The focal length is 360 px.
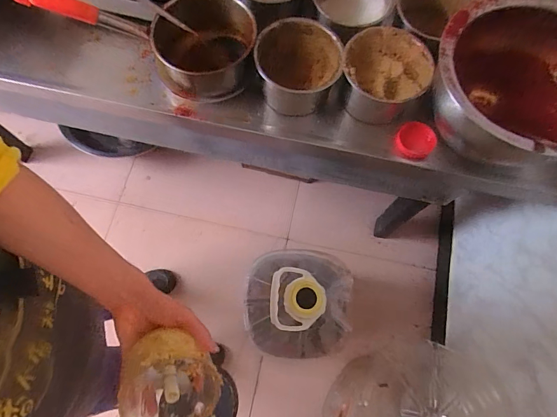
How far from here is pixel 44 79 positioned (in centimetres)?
68.6

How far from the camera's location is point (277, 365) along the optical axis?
1.123 meters

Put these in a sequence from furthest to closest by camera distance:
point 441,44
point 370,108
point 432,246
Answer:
1. point 432,246
2. point 370,108
3. point 441,44

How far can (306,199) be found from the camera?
1.252 metres

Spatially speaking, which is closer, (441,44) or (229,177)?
(441,44)

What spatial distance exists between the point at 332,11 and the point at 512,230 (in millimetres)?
610

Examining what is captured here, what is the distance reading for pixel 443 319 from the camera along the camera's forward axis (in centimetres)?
102.4

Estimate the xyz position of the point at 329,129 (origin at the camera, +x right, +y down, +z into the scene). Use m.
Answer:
(0.093, -0.145, 0.658)

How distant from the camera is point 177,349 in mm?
370

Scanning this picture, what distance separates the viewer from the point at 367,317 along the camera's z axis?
3.641 feet

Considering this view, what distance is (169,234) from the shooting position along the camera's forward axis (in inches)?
49.08

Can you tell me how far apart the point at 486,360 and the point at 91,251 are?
0.858 m

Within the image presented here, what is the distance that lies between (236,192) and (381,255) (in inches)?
21.16

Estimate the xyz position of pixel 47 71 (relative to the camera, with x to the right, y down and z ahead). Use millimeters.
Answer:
(-451, -268, 701)

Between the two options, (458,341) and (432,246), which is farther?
(432,246)

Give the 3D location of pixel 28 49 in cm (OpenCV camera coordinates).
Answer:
(-50.1, -31.9, 72.1)

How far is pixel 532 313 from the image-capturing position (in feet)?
2.384

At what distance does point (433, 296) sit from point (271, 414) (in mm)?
604

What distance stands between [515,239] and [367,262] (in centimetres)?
47.1

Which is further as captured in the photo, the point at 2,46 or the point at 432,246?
the point at 432,246

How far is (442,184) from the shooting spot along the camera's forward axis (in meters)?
0.669

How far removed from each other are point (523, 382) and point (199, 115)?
0.796m

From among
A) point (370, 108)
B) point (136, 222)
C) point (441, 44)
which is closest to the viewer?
point (441, 44)
